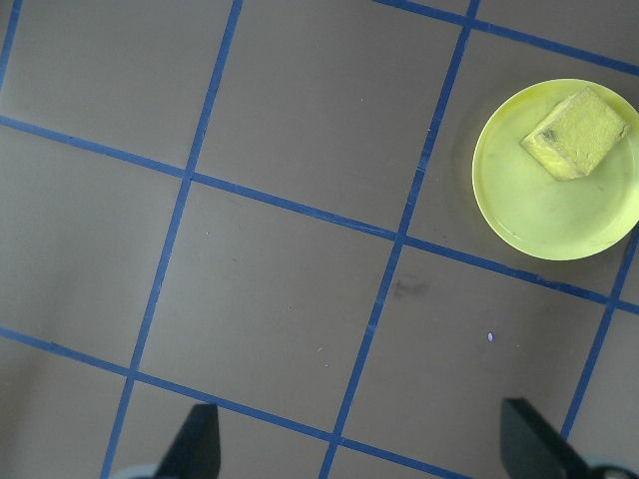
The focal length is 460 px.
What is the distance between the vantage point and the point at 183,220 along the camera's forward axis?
521mm

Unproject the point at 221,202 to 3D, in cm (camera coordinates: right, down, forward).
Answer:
(-11.5, -4.1, 51.7)

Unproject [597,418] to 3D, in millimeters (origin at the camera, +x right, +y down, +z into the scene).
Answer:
(305, 201, 512)

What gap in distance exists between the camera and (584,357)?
20.02 inches

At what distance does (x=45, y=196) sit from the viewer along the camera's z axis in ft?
1.73

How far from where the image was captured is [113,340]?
1.757ft

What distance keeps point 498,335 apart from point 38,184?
21.56 inches

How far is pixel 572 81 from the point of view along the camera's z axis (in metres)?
0.46

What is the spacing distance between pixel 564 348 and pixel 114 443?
0.53 m

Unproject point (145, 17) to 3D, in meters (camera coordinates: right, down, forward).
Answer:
(-0.197, -0.244, 0.508)

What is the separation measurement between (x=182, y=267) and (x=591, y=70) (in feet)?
1.62

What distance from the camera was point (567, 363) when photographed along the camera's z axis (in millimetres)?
510

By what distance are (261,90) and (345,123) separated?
0.10 m

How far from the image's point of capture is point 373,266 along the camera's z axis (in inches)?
20.22

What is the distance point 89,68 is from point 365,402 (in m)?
0.49

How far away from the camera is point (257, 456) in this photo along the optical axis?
536mm

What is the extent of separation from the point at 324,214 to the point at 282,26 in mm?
209

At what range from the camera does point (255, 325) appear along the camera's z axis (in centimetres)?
52.5
